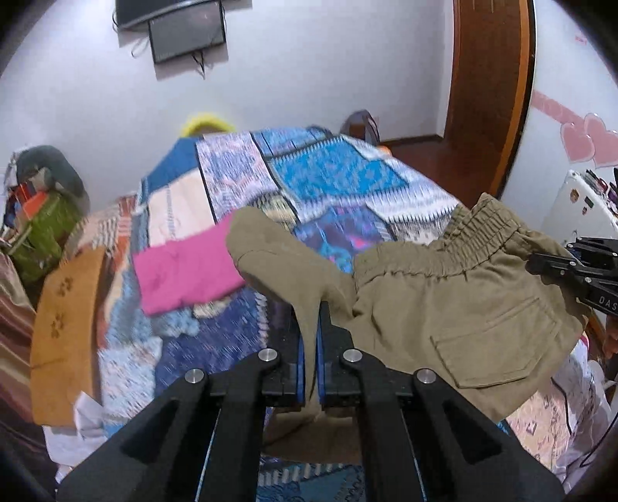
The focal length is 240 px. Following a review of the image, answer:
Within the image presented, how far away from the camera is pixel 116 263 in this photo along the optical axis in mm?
556

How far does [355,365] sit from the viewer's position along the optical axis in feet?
0.229

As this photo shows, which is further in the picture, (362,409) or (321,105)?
(321,105)

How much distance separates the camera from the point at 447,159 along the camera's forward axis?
68.63 inches

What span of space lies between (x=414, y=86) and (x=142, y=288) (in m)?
2.199

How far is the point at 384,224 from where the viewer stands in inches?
13.56

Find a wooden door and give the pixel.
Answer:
[487, 77]

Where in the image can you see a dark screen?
(185, 33)

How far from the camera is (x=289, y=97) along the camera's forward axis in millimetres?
1255

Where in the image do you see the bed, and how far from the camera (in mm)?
(340, 181), 482 mm

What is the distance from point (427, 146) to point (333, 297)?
2309mm

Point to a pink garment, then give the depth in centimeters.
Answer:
(189, 270), 39.1 centimeters

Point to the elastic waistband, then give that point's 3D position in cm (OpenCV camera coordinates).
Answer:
(475, 239), at (16.4, -0.9, 19.5)

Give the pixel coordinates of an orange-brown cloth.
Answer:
[65,336]

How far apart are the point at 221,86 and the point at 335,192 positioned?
1135 mm

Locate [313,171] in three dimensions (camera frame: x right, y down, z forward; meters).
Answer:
(0.007, -0.179, 0.527)

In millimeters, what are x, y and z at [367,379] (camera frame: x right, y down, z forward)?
(17, 40, 63)

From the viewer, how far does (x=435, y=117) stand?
1.838 metres

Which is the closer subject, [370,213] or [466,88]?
[370,213]

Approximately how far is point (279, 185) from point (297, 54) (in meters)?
1.161

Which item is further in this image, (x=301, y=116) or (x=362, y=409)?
(x=301, y=116)

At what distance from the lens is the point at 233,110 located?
116.6 cm

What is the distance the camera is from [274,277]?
0.122 metres
